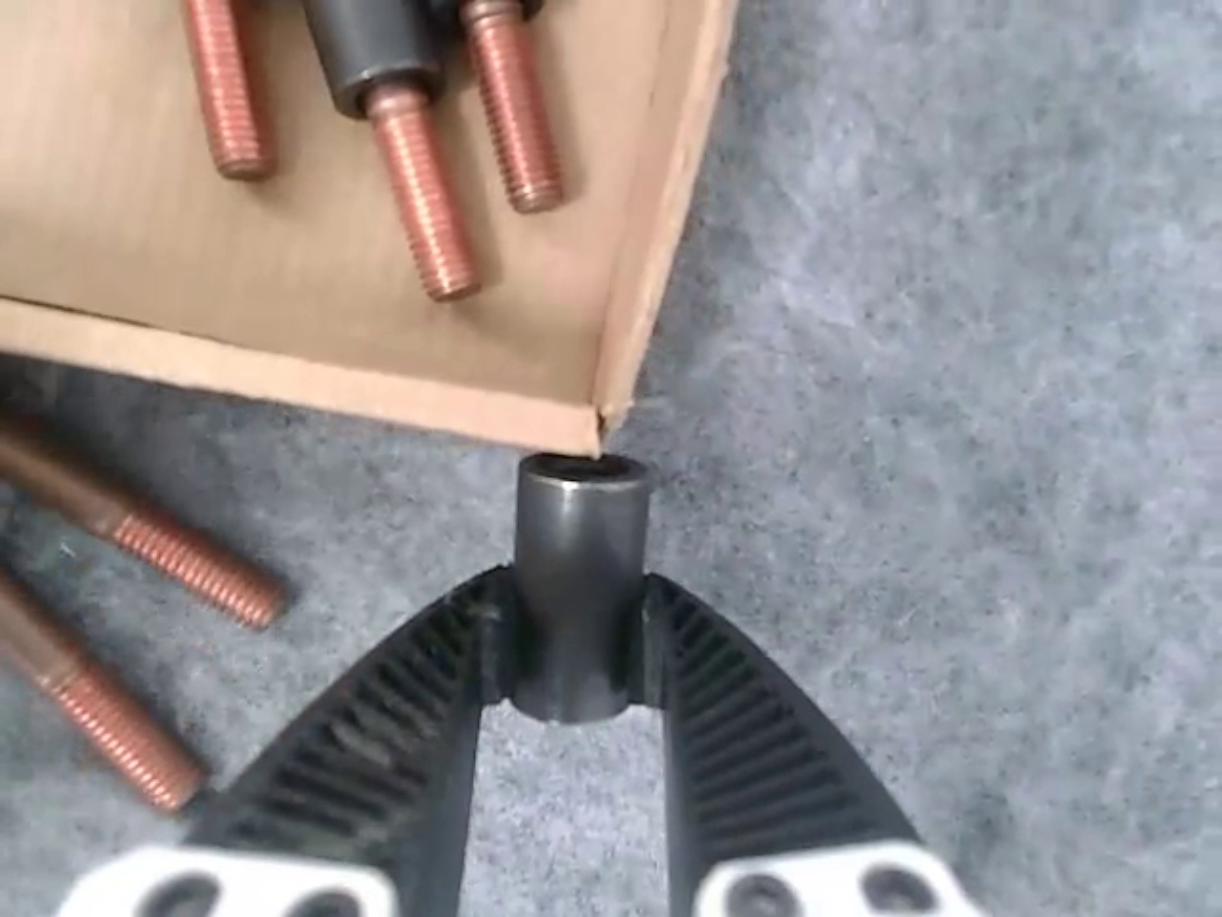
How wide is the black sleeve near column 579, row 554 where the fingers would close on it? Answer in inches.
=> 0.7
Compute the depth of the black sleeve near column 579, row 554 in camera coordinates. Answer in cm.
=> 11.6
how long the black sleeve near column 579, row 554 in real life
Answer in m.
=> 0.037
